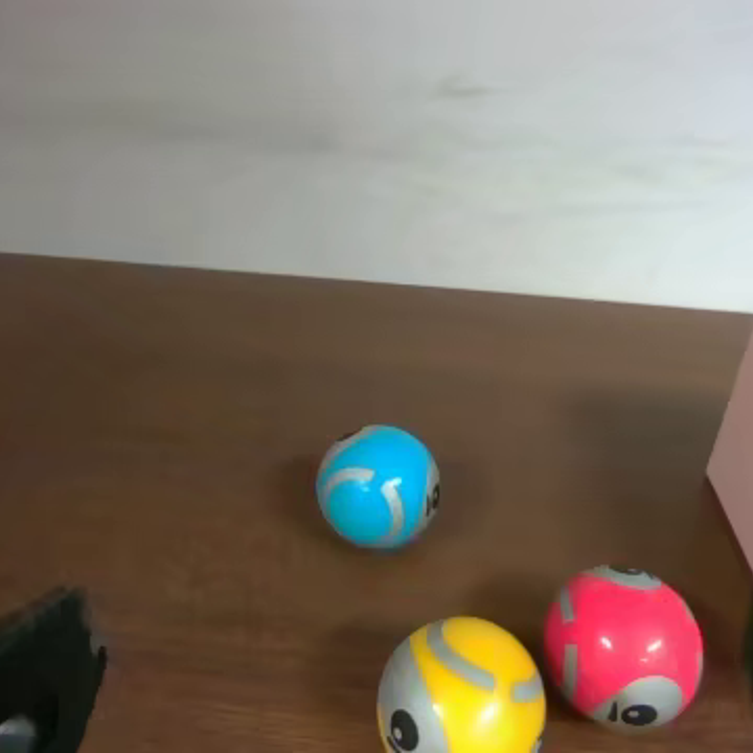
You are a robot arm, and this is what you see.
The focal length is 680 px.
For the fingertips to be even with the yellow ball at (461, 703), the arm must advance 7.9 centimeters.
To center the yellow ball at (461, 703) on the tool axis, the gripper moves 1.1 centimeters to the right and 11.8 centimeters down.
